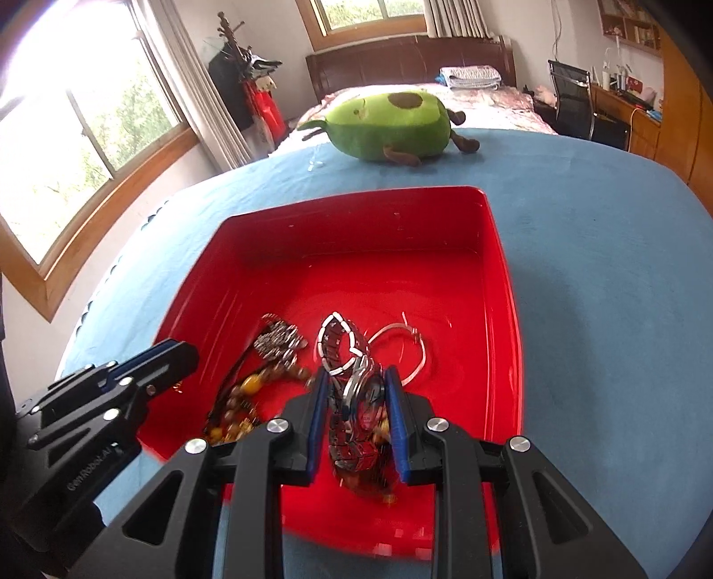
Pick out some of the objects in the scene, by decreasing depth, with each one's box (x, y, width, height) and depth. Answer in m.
- green plush toy: [297, 90, 182, 76], 0.300 m
- red plastic bin: [139, 187, 384, 372], 0.238 m
- silver metal jewelry: [253, 314, 54, 55], 0.219 m
- silver metal jewelry: [341, 355, 39, 64], 0.108 m

